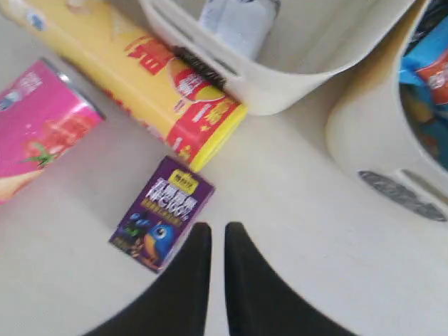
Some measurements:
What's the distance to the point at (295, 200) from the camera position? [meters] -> 0.330 m
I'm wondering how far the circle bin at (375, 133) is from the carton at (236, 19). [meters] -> 0.116 m
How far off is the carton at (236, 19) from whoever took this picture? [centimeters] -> 23.0 cm
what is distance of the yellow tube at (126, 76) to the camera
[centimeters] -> 26.3 cm
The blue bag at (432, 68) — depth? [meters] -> 0.242 m
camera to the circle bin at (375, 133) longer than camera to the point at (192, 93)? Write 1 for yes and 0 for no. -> 0
